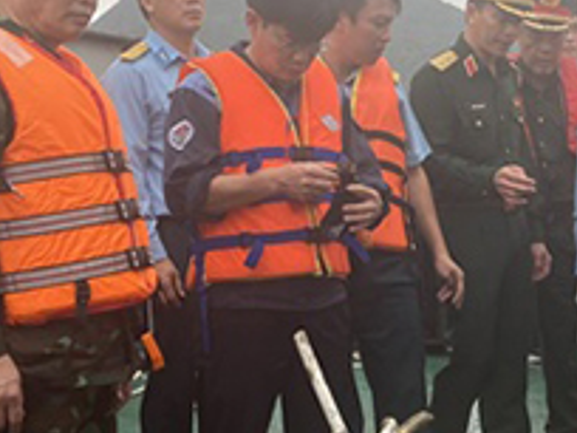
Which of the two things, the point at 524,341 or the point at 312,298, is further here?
the point at 524,341

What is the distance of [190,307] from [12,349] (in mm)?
1638

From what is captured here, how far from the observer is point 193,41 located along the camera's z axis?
439 centimetres

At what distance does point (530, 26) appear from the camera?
416 centimetres

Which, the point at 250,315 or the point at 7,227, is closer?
the point at 7,227

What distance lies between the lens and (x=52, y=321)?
242 cm

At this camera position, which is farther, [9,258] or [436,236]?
[436,236]

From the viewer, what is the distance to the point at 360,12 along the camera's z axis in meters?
3.70

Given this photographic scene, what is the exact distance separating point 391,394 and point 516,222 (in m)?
0.85

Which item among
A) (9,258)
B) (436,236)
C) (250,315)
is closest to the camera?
(9,258)

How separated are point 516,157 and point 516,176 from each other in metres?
0.30

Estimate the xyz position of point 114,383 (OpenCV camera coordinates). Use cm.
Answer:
(-41, 40, 258)

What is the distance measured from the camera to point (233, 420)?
9.85ft

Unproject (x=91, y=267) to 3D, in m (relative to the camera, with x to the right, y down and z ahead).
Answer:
(-0.43, 0.12, 2.44)

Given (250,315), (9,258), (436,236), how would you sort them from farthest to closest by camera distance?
(436,236), (250,315), (9,258)

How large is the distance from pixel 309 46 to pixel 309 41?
2cm

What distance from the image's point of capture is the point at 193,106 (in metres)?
3.04

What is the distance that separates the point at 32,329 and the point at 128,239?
0.96 ft

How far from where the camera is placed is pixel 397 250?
11.9ft

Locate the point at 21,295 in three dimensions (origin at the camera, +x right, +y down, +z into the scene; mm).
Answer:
(-564, 174, 2380)

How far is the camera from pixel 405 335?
3651 mm

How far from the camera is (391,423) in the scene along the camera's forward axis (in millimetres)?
2318

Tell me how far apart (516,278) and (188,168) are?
1521 mm
